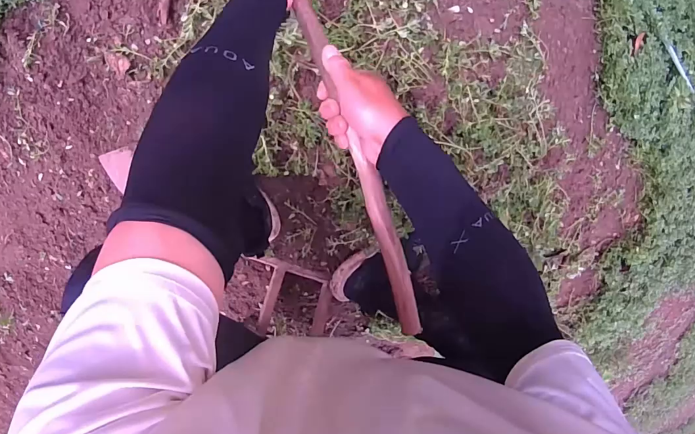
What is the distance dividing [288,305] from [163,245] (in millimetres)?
703

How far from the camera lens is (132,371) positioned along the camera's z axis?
15.5 centimetres

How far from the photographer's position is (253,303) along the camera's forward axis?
85.9 centimetres

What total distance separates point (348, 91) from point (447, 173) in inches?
4.79

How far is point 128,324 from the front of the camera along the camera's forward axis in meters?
0.165

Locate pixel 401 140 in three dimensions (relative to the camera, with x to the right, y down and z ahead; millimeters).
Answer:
(51, -71, 371)

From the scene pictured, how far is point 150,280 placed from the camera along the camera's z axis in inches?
7.11

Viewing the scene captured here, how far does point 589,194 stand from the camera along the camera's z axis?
35.69 inches

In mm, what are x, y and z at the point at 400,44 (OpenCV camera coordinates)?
(92, -281, 619)

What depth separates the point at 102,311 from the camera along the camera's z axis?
16.8 centimetres

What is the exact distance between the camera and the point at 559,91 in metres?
0.756

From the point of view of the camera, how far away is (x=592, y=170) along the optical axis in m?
0.882

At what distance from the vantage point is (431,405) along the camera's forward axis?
0.247 meters

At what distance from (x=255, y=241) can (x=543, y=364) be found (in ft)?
1.608

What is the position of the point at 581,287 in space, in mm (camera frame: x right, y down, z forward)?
(752, 236, 1120)
